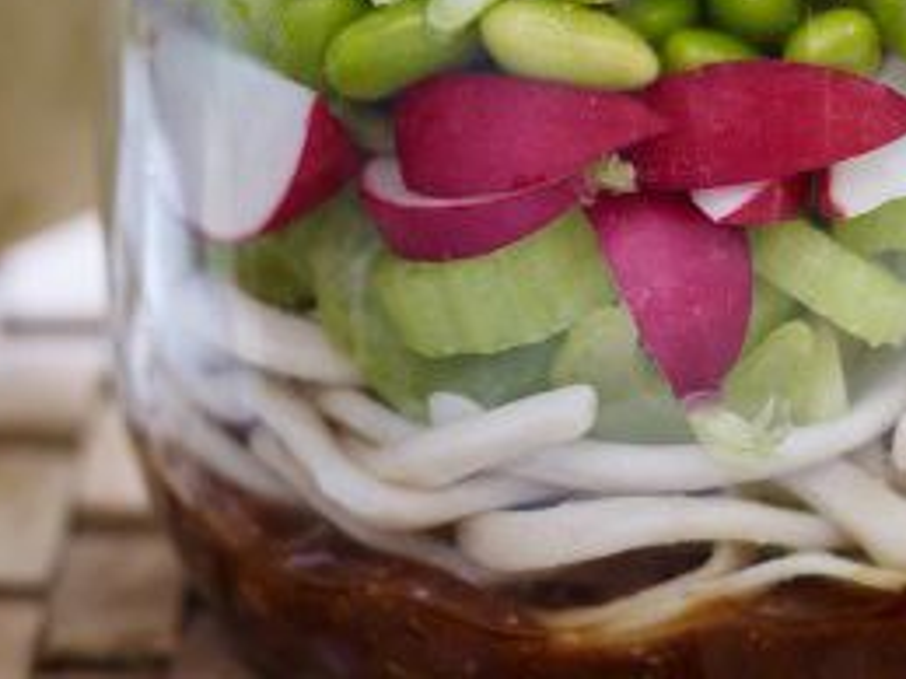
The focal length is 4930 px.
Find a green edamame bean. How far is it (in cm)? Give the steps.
Position in the image: (568, 43)
Opposite edges: (484, 22), (659, 68)
Size in pixels = √((659 - 484)² + (68 - 22)²) = 181 px
Physical size ≈ 1.7 cm
Depth = focal length × physical size / size in pixels = 4930 × 1.7 / 181 = 46.3 cm
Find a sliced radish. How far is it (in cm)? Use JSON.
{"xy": [764, 124], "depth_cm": 46.2}
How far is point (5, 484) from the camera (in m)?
0.580
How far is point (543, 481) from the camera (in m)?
0.478
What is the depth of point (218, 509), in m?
0.509
